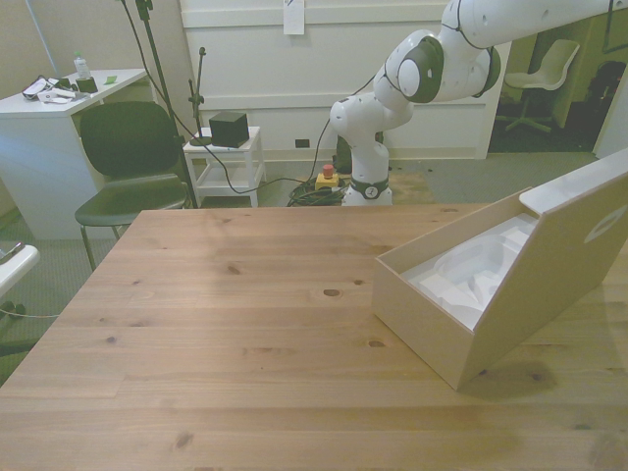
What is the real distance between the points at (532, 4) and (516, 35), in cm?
5.3
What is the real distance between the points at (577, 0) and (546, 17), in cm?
4.4
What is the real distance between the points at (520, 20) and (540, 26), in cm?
3.5
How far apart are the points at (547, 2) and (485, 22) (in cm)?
8.6
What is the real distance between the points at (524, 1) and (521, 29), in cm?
4.1
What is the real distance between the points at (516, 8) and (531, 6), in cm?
2.0
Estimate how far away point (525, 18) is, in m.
0.584
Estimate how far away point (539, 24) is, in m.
0.589
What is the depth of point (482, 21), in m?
0.625
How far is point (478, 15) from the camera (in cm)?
62.7
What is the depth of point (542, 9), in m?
0.574
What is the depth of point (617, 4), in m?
0.547
